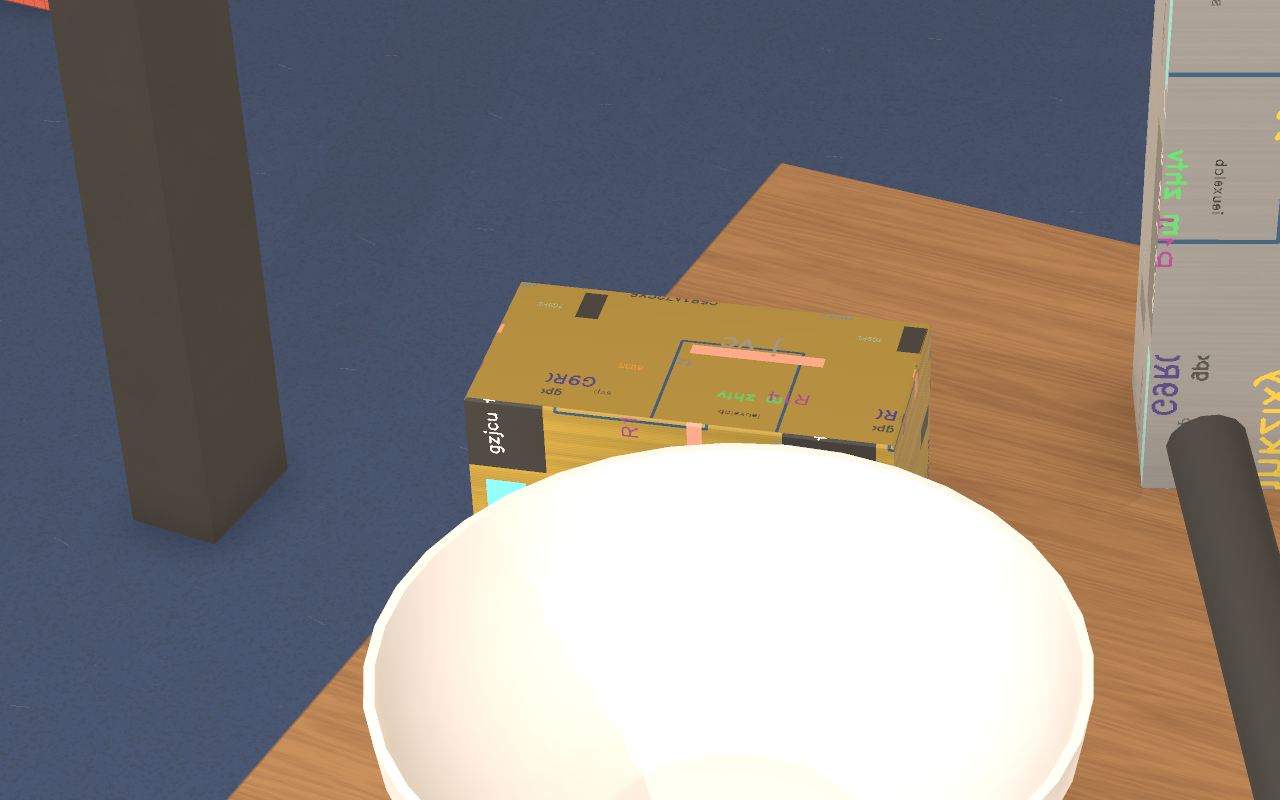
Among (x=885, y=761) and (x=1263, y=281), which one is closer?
(x=885, y=761)

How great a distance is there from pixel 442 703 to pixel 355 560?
143.8cm

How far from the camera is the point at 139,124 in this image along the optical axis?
216.4 centimetres

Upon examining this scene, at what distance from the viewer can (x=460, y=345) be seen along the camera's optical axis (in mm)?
2563

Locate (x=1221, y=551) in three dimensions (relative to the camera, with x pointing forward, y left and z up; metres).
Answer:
(0.838, -0.149, -0.039)

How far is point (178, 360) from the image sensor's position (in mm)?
2274

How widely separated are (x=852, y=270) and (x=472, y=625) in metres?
0.277

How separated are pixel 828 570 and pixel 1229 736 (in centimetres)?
12.6

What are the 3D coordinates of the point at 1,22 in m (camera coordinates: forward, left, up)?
(3.014, 0.587, 0.347)

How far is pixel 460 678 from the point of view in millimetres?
929

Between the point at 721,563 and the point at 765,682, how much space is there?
0.122 feet

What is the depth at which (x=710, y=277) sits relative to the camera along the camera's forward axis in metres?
1.157

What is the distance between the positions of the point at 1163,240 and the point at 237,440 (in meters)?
1.440

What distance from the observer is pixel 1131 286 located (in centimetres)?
114.3

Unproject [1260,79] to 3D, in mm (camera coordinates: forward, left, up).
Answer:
(958, -181, 94)

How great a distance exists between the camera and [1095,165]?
2741 millimetres

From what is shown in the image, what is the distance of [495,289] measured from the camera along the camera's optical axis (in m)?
2.625

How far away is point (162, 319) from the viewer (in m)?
2.258

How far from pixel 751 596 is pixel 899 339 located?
9.4cm
